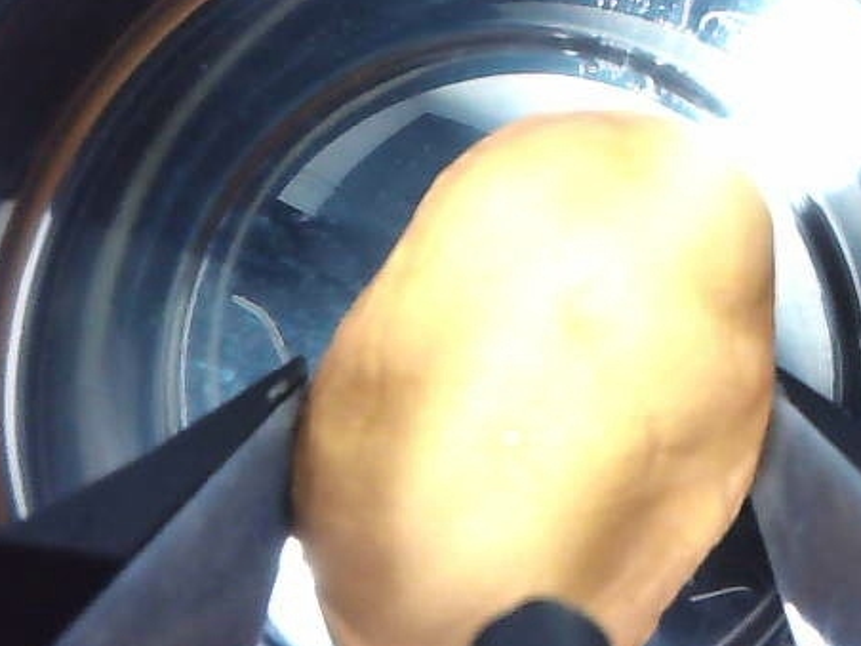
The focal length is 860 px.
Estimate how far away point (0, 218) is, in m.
0.14
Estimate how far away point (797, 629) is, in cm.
11.4
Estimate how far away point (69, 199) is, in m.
0.15
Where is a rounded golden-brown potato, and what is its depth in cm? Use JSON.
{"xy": [543, 408], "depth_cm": 9.1}
